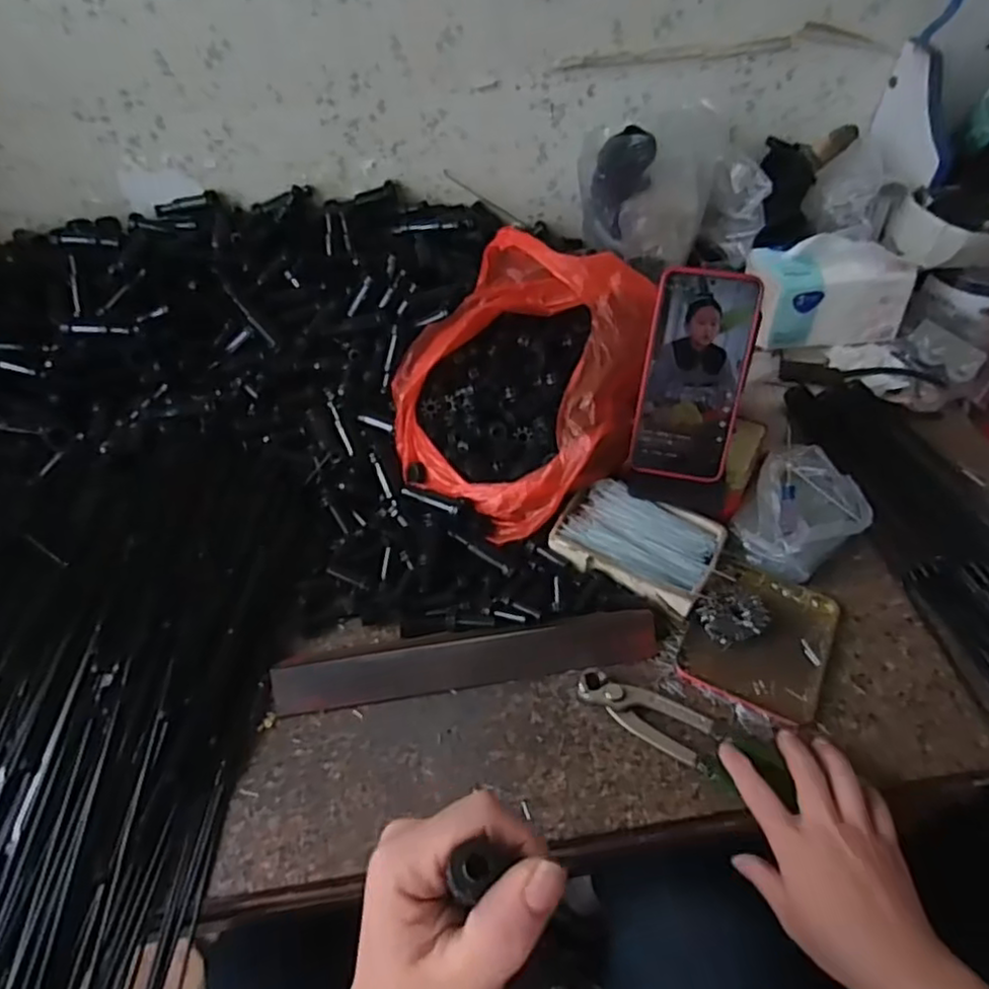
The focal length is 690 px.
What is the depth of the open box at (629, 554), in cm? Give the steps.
Edge pixels: (569, 503), (712, 574)
Actual span parallel to the image plane ≈ 13.2 cm
Span in the image = √((712 - 569)² + (574 - 503)²) = 160 px
Distance = focal length · actual span / span in the image = 690 · 13.2 / 160 = 56.9 cm
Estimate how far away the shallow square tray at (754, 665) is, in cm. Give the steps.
Edge pixels: (689, 618), (827, 667)
Actual span parallel to the image plane ≈ 11.4 cm
Span in the image = √((827 - 689)² + (667 - 618)²) = 146 px
Distance = focal length · actual span / span in the image = 690 · 11.4 / 146 = 53.9 cm
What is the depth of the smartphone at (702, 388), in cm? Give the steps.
Edge pixels: (716, 270), (677, 479)
Actual span parallel to the image plane ≈ 17.0 cm
Span in the image = √((716 - 677)² + (479 - 270)²) = 213 px
Distance = focal length · actual span / span in the image = 690 · 17.0 / 213 = 55.1 cm
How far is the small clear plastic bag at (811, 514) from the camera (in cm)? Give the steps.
Edge pixels: (750, 563), (849, 475)
Actual span parallel to the image plane ≈ 11.2 cm
Span in the image = √((849 - 750)² + (563 - 475)²) = 132 px
Distance = focal length · actual span / span in the image = 690 · 11.2 / 132 = 58.5 cm
